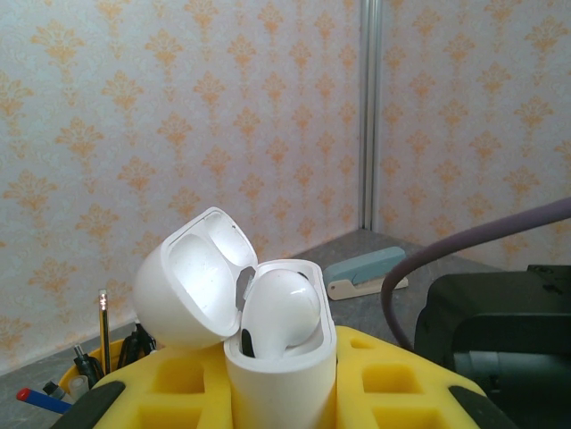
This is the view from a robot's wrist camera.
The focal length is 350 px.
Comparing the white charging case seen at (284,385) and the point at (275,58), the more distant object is the point at (275,58).
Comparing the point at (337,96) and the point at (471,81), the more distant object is the point at (337,96).
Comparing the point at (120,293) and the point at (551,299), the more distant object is the point at (120,293).
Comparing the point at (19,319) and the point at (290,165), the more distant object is the point at (290,165).
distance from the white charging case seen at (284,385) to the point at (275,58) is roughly 70.2 cm
